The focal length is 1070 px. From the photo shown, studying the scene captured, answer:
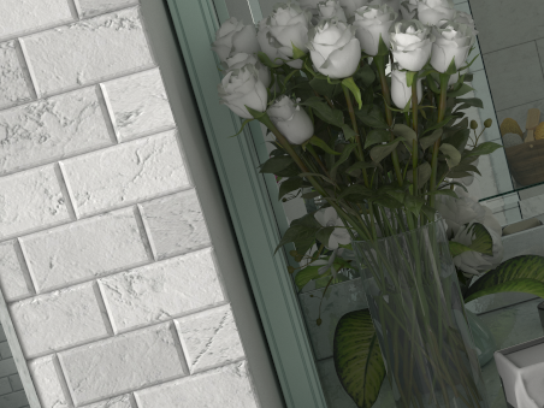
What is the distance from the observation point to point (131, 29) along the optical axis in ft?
3.72

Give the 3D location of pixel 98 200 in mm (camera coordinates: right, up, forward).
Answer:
(-186, 3, 1160)

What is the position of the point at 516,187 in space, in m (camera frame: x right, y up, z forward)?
(0.46, 0.03, 1.97)

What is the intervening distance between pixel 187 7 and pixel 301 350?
52cm

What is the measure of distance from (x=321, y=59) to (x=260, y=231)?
13.6 inches

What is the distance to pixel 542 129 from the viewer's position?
6.42ft

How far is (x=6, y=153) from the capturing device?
1.15 metres

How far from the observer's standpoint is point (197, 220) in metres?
1.17

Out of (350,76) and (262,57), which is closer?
(350,76)

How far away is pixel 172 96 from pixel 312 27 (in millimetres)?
211

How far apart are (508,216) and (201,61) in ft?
2.44

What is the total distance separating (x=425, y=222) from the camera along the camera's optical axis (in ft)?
4.86

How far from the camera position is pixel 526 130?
77.1 inches

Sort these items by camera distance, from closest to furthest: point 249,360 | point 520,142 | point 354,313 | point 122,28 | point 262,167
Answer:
point 122,28
point 249,360
point 262,167
point 354,313
point 520,142

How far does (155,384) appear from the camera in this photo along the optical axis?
119cm

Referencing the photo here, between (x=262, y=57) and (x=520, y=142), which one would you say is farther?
(x=520, y=142)

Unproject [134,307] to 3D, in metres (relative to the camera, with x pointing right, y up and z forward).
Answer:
(-0.15, -0.11, 1.18)

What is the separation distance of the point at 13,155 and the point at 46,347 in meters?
0.21

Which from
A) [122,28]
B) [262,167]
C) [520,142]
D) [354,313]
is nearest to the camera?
[122,28]

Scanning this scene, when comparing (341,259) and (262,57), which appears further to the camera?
(341,259)

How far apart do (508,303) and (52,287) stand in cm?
107

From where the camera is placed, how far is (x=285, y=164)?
4.56ft

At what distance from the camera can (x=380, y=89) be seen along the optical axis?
1.47m
